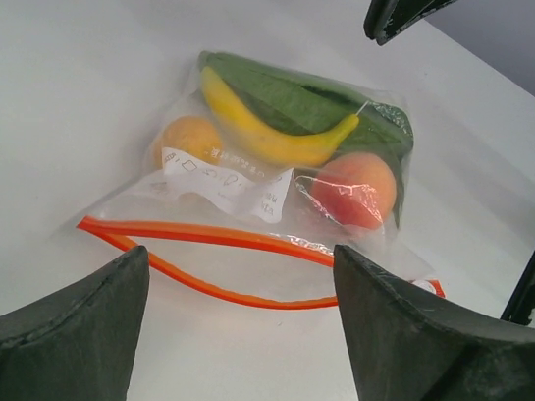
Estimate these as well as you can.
[request] So the gripper opens to 0.03 meters. Is the red-orange round fruit located at (353, 188) narrow enough for it?
[reply] nope
[request] Could you work out how the red-orange round fruit located at (353, 188) must move to reach the yellow banana located at (279, 148), in terms of the camera's left/right, up/down and forward/back? In m, please.
[reply] 0.056 meters to the left, then 0.039 meters up, then 0.046 meters forward
